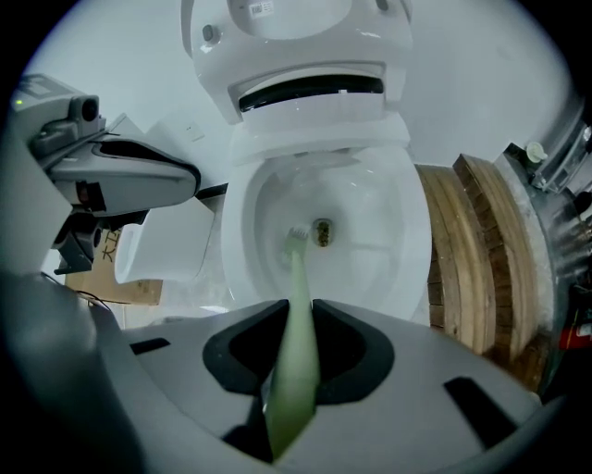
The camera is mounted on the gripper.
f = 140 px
Prompt: Is the drain @ (322, 231) nearer the camera than the spot at (302, 296), or is it the reverse?
Response: The spot at (302, 296) is closest.

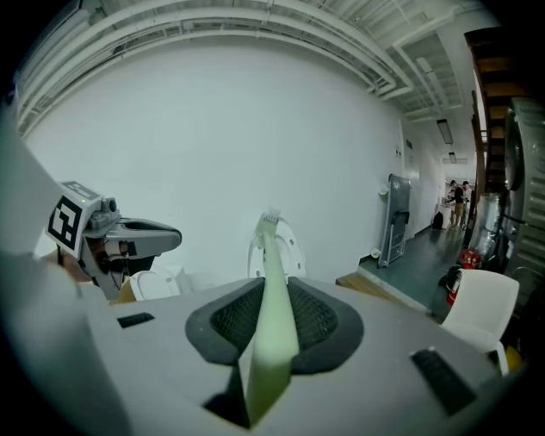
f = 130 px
Prompt: Is the spot at (278, 327) nearer the camera than the spot at (326, 245), or is it the reverse?
Response: The spot at (278, 327) is closest.

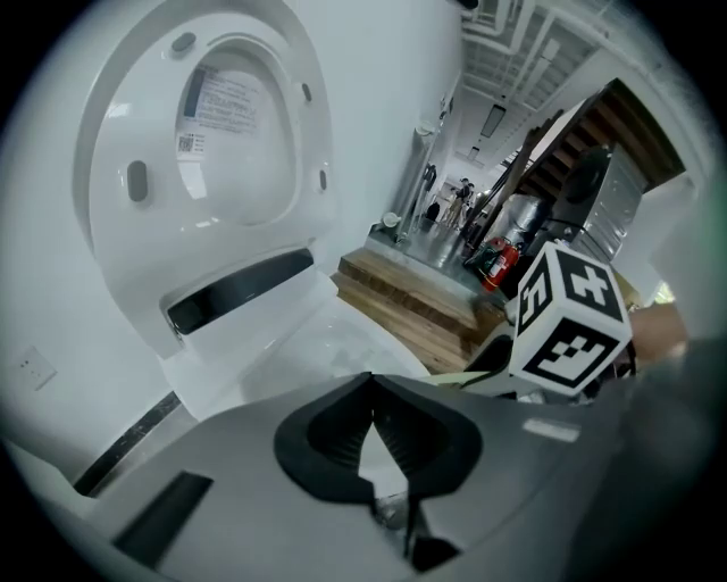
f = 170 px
Prompt: Is the spot at (256, 221) nearer the camera than the spot at (402, 294), or is it the reverse?
Response: The spot at (256, 221) is closest.

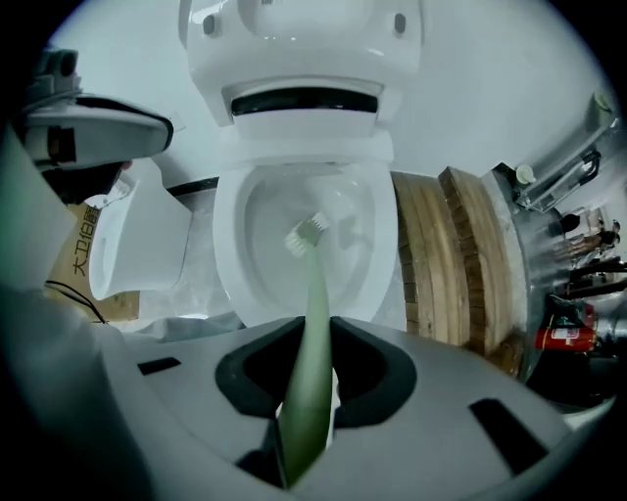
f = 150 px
Prompt: Is the spot at (239, 285) nearer the camera than the bowl stand wooden boards @ (441, 264), or is it the reverse?
Response: The spot at (239, 285) is closest.

